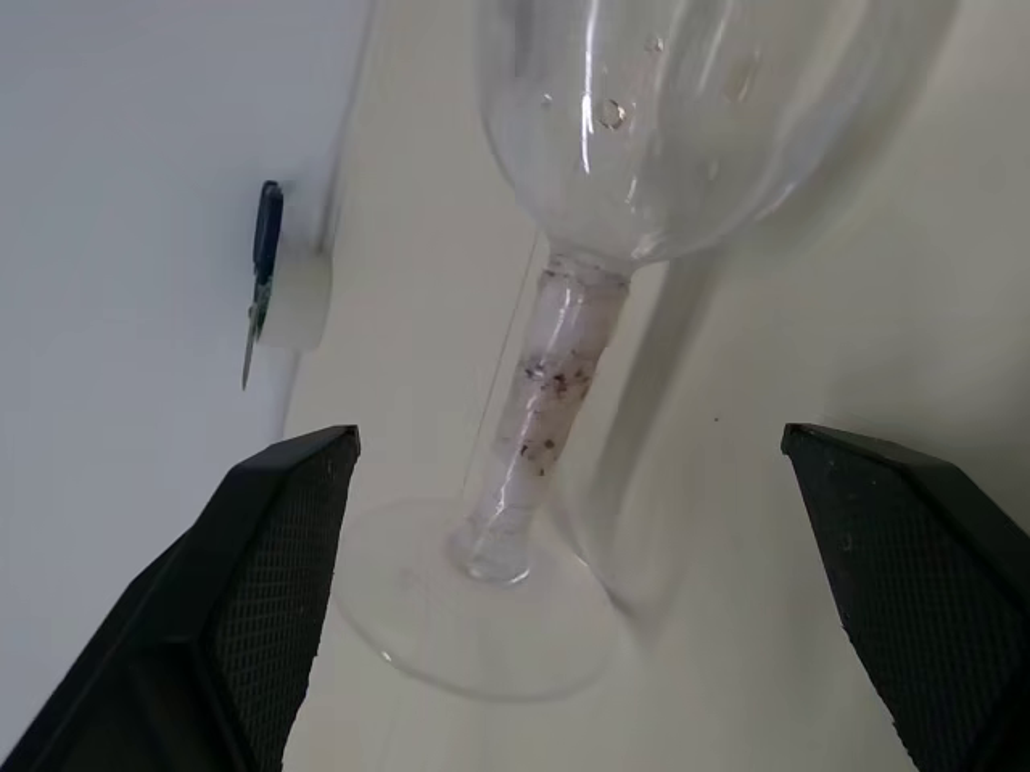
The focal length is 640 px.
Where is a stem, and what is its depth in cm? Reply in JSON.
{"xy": [581, 298], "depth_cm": 12.2}
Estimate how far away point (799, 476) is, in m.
0.10
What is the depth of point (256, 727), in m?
0.07
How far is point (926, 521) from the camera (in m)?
0.07
